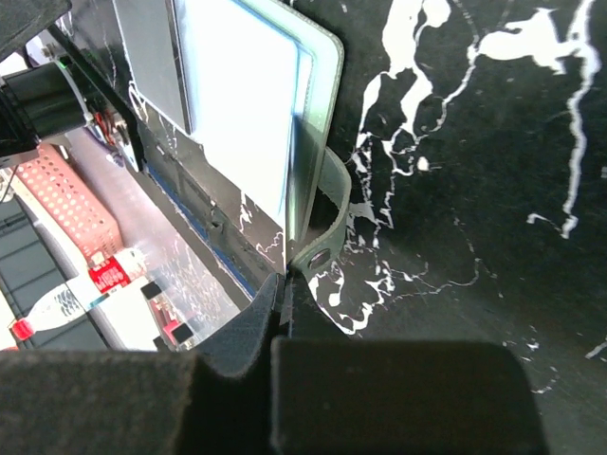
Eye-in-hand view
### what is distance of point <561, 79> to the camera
85mm, roughly.

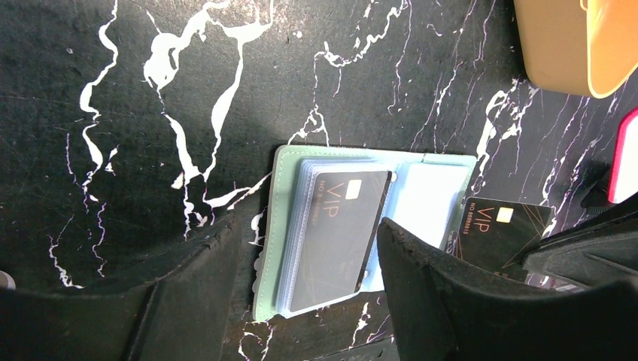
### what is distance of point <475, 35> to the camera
195mm, roughly.

